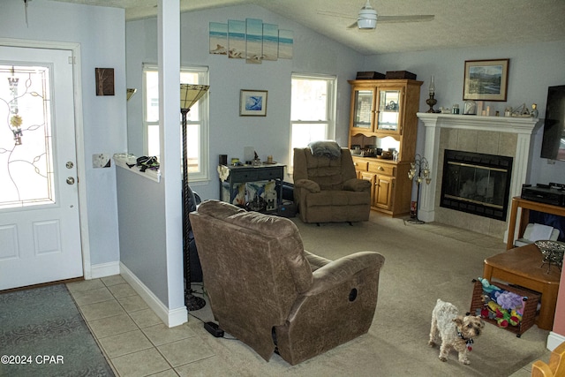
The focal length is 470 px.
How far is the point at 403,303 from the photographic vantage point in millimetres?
3992

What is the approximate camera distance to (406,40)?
6539mm

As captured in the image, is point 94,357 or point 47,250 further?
point 47,250

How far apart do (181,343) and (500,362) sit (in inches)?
84.7

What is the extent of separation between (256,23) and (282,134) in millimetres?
1626

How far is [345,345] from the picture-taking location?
3.26 metres

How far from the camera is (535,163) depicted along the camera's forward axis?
18.5 feet

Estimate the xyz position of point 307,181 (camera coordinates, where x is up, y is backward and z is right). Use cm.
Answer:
(10, -639, 34)

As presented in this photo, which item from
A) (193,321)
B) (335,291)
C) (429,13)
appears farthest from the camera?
(429,13)

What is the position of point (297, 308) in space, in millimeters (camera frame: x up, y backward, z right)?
(-712, -2801, 92)

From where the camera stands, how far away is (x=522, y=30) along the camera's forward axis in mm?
5312

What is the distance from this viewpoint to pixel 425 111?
272 inches

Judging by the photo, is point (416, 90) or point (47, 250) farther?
point (416, 90)

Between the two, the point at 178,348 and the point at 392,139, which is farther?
the point at 392,139

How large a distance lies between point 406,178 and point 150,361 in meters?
4.97

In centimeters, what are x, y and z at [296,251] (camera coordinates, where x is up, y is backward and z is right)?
(-35, -265, 8)

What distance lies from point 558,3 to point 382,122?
3.00 metres

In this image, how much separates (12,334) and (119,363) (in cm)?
92

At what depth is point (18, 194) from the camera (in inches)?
155

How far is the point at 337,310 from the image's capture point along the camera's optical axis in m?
3.03

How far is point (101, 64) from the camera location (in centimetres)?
413

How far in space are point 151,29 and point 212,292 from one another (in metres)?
3.75

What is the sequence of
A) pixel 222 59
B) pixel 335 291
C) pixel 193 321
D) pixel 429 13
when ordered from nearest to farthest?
pixel 335 291 < pixel 193 321 < pixel 429 13 < pixel 222 59
